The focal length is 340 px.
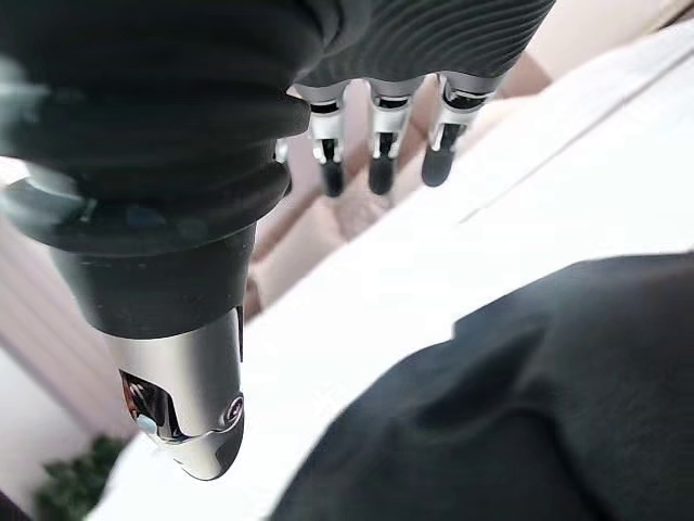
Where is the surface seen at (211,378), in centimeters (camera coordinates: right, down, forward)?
(-3.0, 2.6, 8.7)

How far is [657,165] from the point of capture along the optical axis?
350mm

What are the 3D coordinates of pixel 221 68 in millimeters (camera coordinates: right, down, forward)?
(-15, -29, 48)

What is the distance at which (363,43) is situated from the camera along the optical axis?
77 mm

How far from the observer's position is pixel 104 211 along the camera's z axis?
53 millimetres

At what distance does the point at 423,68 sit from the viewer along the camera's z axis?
0.088 meters

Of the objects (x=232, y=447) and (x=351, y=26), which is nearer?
(x=351, y=26)

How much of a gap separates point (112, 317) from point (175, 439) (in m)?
0.039

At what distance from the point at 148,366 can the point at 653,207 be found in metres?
0.404

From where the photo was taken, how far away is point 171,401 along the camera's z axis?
0.085 m

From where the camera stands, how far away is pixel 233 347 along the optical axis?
9.1cm

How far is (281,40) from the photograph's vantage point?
5.0 centimetres

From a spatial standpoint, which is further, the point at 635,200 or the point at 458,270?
the point at 458,270

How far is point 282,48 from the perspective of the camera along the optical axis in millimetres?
51

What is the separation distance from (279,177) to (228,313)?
36 mm

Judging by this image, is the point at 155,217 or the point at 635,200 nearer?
the point at 155,217

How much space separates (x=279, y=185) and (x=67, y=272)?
0.148 feet
